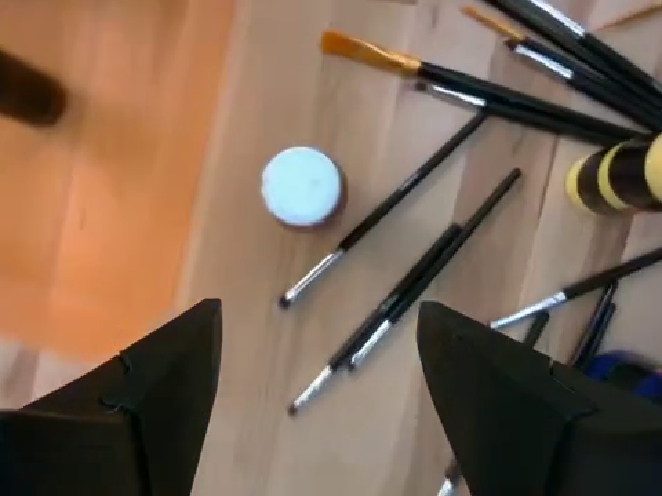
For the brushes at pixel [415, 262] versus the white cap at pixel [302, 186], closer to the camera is the white cap.
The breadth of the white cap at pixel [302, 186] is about 2.8 centimeters.
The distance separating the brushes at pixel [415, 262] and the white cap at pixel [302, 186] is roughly 11.7 centimeters.
